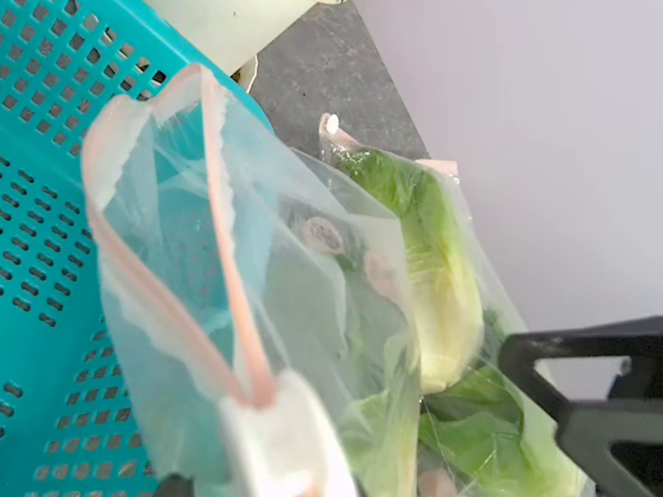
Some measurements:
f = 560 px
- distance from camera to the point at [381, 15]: 74 centimeters
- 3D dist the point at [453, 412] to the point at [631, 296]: 34 centimeters
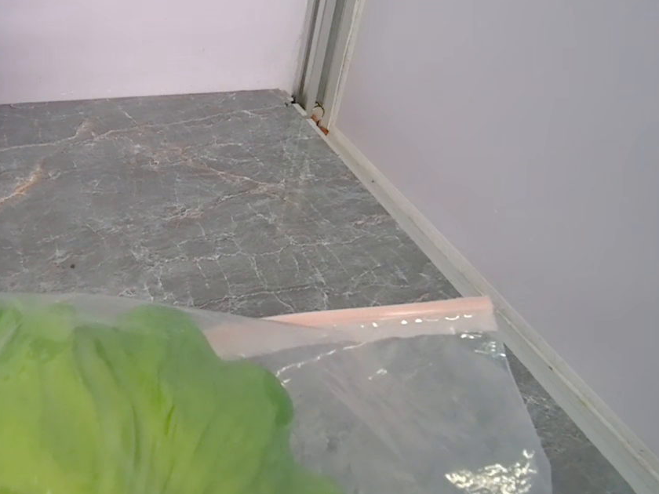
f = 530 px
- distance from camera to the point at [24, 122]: 36 centimeters
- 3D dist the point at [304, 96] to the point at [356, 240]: 23 centimeters
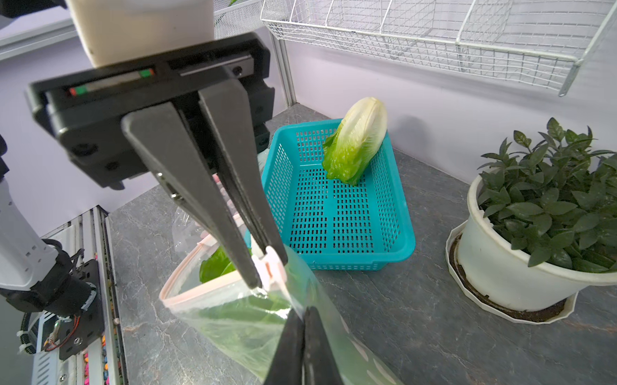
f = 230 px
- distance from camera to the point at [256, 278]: 10 centimeters
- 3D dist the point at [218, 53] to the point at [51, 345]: 63 centimeters
